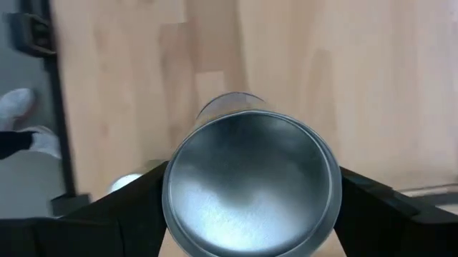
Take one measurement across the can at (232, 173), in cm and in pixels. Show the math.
Real span ~ 6.3 cm
Opposite edges: (165, 173), (340, 175)
Apparent span = sqrt((340 - 165)**2 + (175 - 173)**2) = 175 px
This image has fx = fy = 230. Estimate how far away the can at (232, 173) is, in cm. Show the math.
Distance from the camera = focal length * real span / apparent span = 230 * 6.3 / 175 = 8.3 cm
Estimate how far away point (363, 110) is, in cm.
21.3
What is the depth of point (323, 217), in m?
0.085
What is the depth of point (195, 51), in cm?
35.0
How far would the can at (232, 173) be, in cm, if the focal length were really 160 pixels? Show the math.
Distance from the camera = focal length * real span / apparent span = 160 * 6.3 / 175 = 5.8 cm
